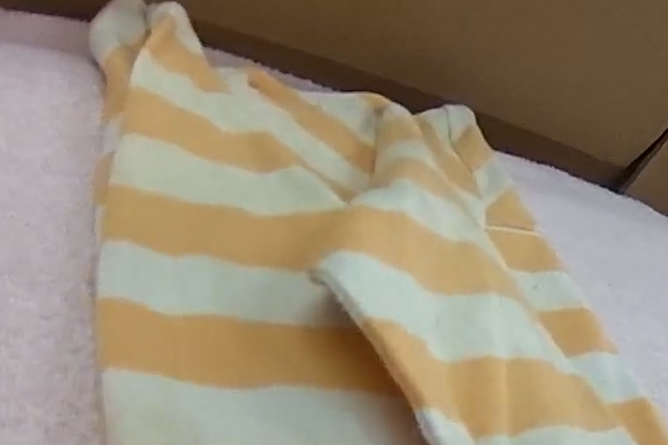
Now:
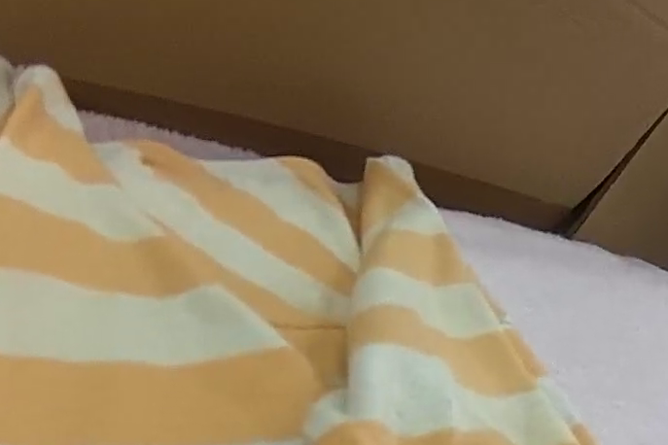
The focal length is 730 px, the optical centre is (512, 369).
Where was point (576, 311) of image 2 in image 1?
[608, 245]
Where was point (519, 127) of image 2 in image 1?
[574, 89]
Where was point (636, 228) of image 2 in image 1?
out of view
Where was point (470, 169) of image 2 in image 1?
[529, 123]
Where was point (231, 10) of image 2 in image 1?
out of view
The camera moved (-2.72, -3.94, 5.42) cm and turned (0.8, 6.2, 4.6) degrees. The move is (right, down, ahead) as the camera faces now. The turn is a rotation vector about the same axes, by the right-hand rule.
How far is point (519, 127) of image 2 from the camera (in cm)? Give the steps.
In image 1: (574, 89)
Lens distortion: too large to triangulate
Depth ~ 40.2 cm
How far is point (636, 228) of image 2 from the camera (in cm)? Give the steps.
In image 1: out of view, so can't triangulate
Depth ~ 54.8 cm
